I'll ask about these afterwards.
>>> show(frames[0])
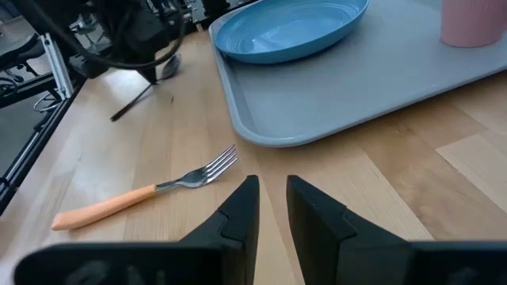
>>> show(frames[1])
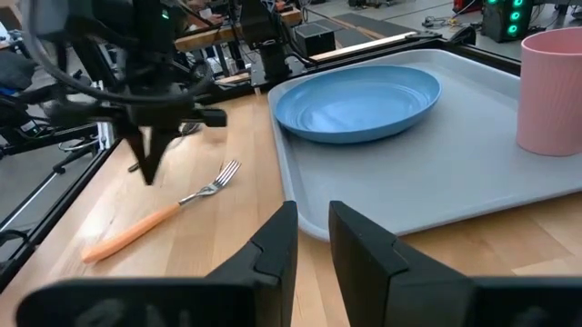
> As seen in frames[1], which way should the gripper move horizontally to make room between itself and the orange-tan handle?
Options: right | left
right
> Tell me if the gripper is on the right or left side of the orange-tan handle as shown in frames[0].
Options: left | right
right
